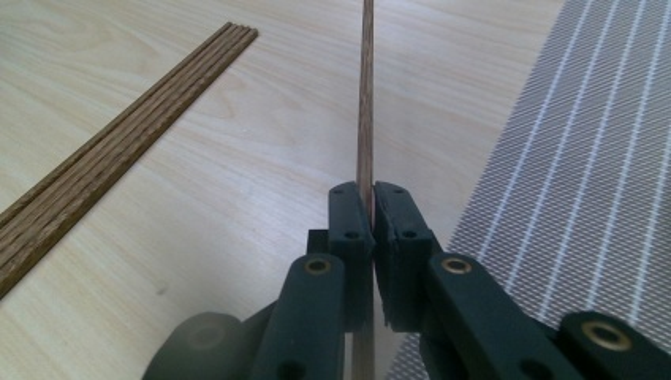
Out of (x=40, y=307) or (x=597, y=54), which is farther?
(x=597, y=54)

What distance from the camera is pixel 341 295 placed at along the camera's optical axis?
2.47 inches

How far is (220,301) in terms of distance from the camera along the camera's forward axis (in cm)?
13.5

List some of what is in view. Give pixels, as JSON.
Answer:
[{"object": "chopstick", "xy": [366, 95]}]

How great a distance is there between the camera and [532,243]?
132 mm

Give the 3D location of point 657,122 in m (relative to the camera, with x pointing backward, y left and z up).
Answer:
(-0.153, -0.145, 0.031)

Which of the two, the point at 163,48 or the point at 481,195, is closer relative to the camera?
the point at 481,195

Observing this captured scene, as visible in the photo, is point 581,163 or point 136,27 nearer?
point 581,163

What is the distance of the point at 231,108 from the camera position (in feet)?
0.621

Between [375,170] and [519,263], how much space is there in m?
0.069

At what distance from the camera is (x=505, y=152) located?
15.4 cm

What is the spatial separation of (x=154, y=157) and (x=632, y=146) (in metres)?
0.225

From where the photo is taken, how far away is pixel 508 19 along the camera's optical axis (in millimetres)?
202

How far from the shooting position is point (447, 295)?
0.064 m

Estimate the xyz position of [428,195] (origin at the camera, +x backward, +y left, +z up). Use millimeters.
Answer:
(-149, -41, -2)

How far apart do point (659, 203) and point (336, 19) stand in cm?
19.1

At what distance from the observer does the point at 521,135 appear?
0.520 feet
